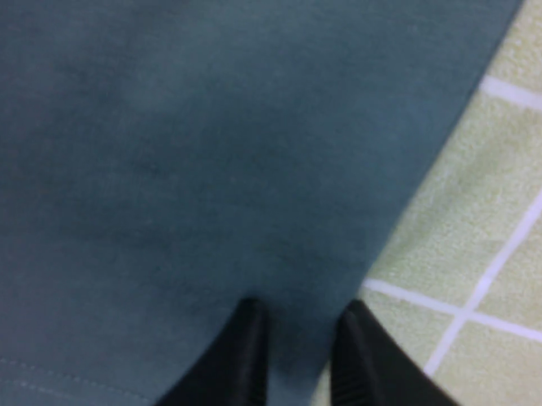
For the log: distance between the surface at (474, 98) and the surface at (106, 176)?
approx. 6.9 cm

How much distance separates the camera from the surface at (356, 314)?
approx. 10.4 cm

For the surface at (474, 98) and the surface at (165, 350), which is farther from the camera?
the surface at (165, 350)

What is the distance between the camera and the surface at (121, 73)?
approx. 9.0 cm

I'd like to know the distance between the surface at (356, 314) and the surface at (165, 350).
approx. 4.5 cm

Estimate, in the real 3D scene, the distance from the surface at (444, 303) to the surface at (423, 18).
approx. 5.7 cm

